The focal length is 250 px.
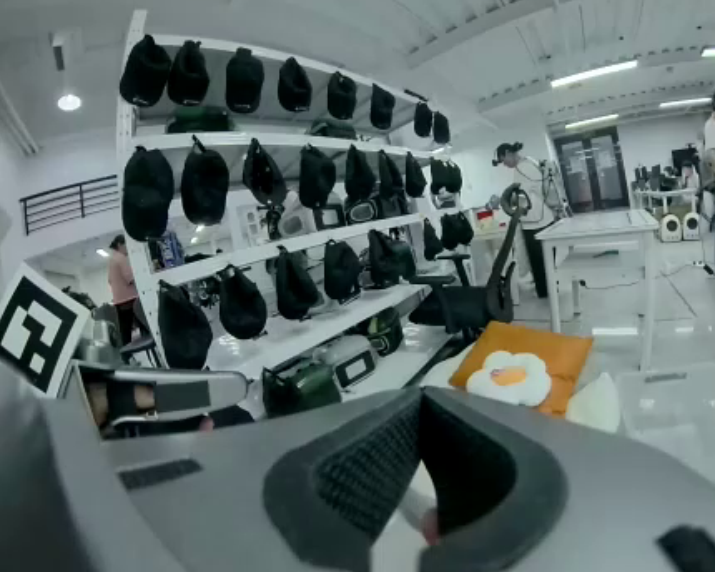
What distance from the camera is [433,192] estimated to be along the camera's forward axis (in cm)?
164.1

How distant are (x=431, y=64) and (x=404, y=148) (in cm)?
214.2

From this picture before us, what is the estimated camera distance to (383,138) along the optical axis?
2.158 m

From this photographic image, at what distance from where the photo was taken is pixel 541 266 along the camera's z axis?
6.474 ft

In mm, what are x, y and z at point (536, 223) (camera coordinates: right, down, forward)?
(1600, -564, 1859)

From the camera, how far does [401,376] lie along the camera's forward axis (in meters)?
1.404

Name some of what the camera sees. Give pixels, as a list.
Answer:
- bin (684, 408)

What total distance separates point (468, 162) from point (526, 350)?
195.21 inches

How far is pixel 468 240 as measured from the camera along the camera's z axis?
6.058 ft

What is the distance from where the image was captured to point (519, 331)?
98.0 cm

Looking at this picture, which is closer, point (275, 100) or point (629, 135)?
point (275, 100)

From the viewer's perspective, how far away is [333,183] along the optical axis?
1.062 metres

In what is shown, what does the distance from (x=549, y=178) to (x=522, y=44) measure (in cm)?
197.4

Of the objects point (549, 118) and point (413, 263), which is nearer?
point (413, 263)

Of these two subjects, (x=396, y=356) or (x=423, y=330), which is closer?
(x=396, y=356)

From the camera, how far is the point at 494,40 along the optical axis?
5.945 feet

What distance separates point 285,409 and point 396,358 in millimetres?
868

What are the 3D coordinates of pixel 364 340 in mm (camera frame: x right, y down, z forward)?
(39, 324, 1519)
